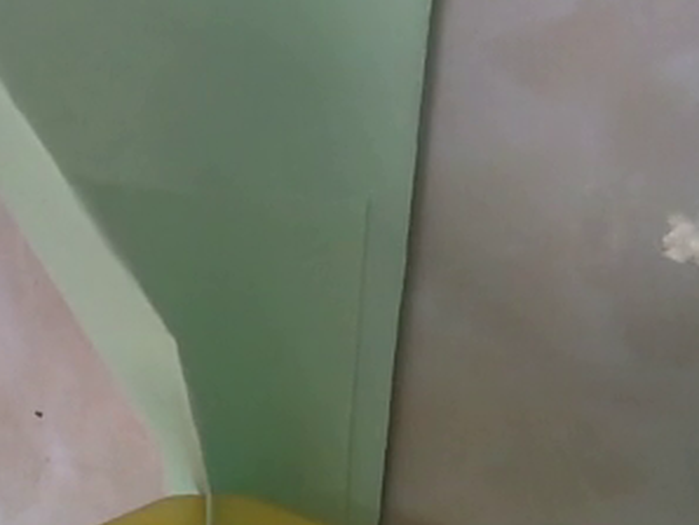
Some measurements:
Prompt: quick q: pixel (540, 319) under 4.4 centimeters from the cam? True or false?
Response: false

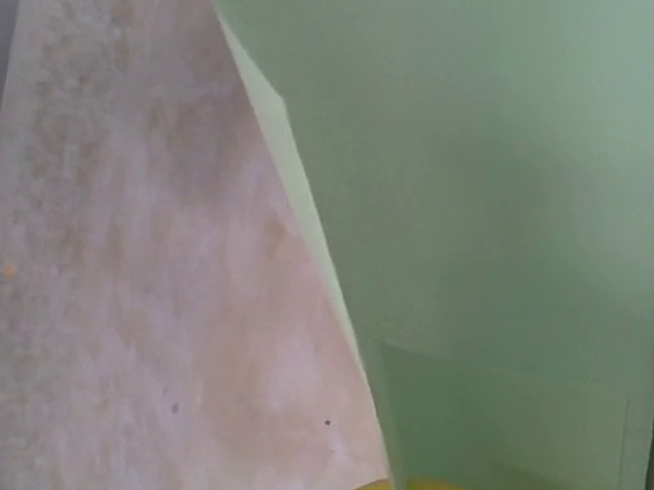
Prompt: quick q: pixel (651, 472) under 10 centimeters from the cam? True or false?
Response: true

